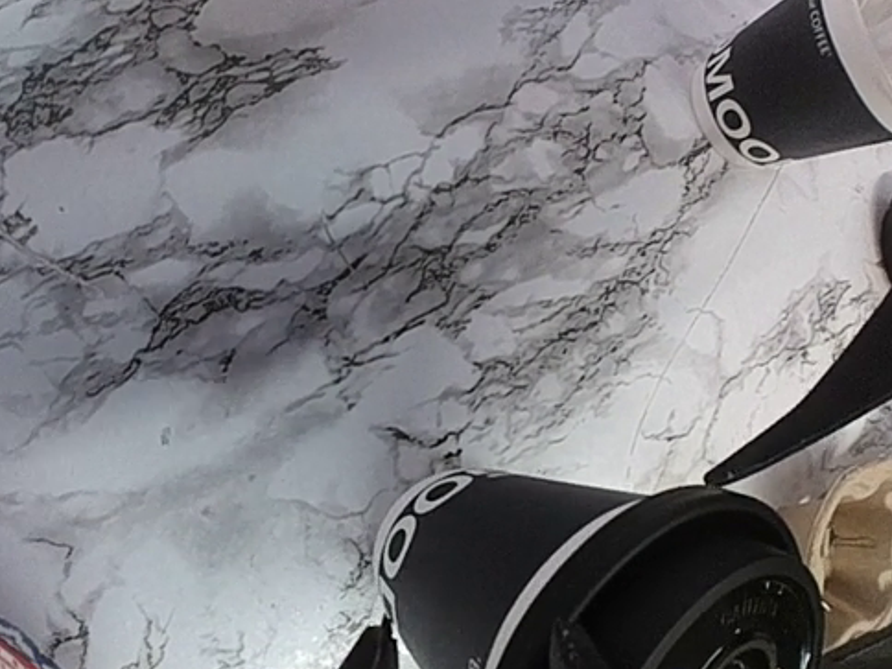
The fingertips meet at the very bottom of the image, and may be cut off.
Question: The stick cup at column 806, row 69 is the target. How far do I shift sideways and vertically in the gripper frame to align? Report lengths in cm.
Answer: 13.4 cm right, then 9.5 cm up

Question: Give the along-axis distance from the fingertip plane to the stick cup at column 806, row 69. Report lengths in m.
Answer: approx. 0.172 m

